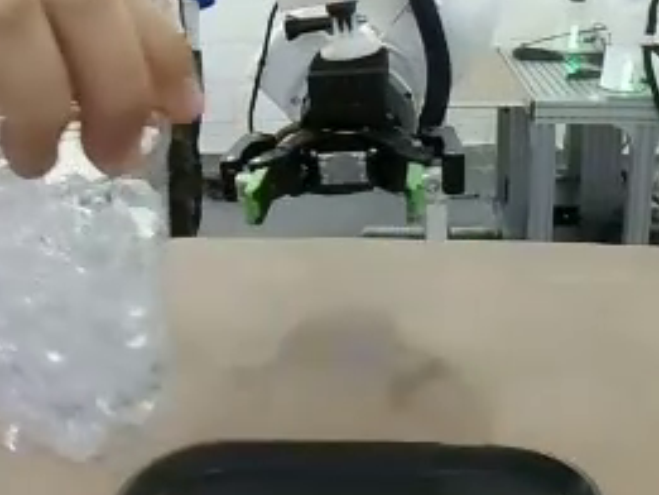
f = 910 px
Depth of the spot at [539, 16] from the viewer? Round it. Say it as you would aloud. three hundred eighty-four centimetres
Which is nearer to us in this shot, the spot at [561, 51] or the spot at [427, 21]? the spot at [427, 21]
Give me the range from the camera to the spot at [624, 256]. Round it. Say it as you would aloud. eighty-four centimetres
What depth would a depth sensor at the camera report for the spot at [195, 359]? Round it. Say it as you would aloud. sixty-six centimetres
Which of the two, the spot at [594, 97] or the spot at [160, 493], is further from the camera? the spot at [594, 97]
What's the straight distance from the spot at [160, 493] over to the spot at [594, 97]? Round it. Say it as you would aloud. one hundred ninety-six centimetres
